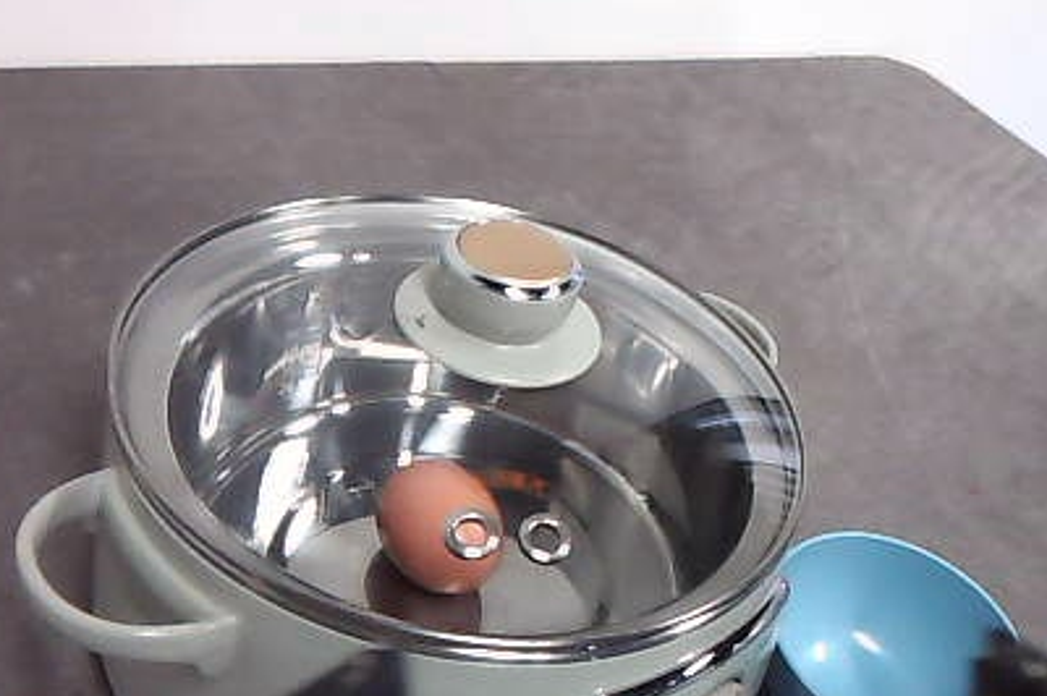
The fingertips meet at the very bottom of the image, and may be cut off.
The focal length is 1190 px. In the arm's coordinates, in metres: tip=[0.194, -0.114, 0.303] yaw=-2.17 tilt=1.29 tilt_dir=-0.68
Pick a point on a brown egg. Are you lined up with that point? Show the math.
Brown egg: pixel (438, 527)
Spot straight below the gripper: below the picture
Gap right in the picture ≈ -0.041 m
Gap up in the picture ≈ 0.251 m
Picture right, in the arm's axes = (cos(yaw), sin(yaw)) = (cos(-2.17), sin(-2.17)) = (-0.564, -0.826)
Picture up, in the arm's axes = (-sin(yaw), cos(yaw)) = (0.826, -0.564)
Move = gap right × picture right + gap up × picture up = -0.041 × (-0.564, -0.826) + 0.251 × (0.826, -0.564) = (0.230, -0.108) m
Goal = tip + move = (0.194, -0.114) + (0.230, -0.108) = (0.424, -0.222) m
Length of the move = √(0.230² + (-0.108)²) = 0.254 m
Lined up (within 0.02 m)? 0.254 ≥ 0.02, so no
